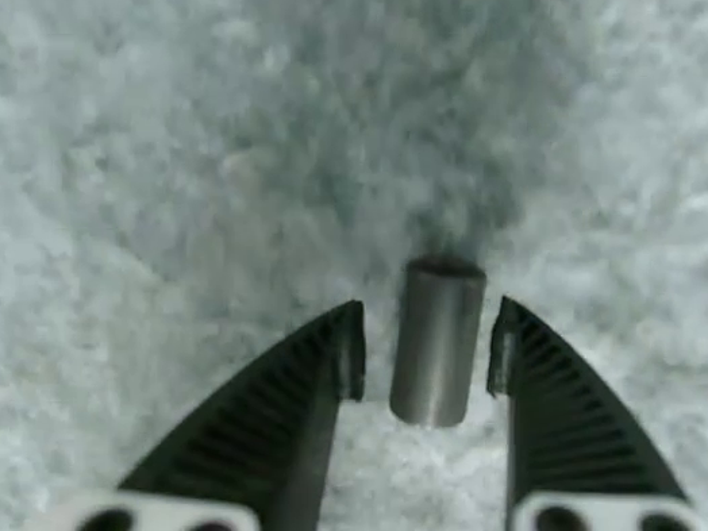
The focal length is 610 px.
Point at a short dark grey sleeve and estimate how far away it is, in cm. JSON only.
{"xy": [438, 341], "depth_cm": 12.9}
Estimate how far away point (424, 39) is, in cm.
13.0
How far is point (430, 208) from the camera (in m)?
0.136
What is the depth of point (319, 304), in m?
0.140
